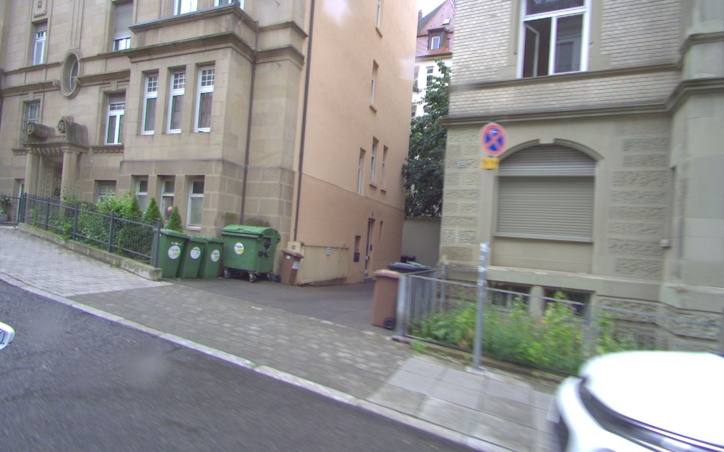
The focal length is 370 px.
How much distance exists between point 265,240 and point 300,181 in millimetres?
2439

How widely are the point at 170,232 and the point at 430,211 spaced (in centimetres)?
2000

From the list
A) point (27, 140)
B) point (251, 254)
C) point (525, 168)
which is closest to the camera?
point (525, 168)

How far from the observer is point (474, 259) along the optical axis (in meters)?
8.53

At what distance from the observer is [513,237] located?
27.3 ft

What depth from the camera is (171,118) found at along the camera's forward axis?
37.2 ft

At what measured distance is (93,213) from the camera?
1145 cm

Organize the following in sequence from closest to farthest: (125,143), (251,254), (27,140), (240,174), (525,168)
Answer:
(525,168)
(251,254)
(240,174)
(125,143)
(27,140)

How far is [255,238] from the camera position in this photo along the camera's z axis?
9635 millimetres

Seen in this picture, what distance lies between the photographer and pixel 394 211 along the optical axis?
20.0 meters

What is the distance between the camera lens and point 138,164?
1140 cm

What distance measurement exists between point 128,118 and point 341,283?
8953 millimetres

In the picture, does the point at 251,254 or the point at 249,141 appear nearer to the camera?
the point at 251,254

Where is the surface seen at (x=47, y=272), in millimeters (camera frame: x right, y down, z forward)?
(-6031, 660, 7092)

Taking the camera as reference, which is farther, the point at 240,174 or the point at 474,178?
the point at 240,174

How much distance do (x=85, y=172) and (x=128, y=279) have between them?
8.94m

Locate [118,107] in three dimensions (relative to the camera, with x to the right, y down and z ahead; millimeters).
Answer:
(-9245, -4671, 14006)

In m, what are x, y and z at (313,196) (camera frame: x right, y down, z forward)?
(-1.66, -1.27, 12.34)

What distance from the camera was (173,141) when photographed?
36.0 ft

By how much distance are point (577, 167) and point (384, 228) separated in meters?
11.4

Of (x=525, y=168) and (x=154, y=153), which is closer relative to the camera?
(x=525, y=168)

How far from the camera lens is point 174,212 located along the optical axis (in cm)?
950

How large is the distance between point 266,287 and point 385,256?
10.5 m
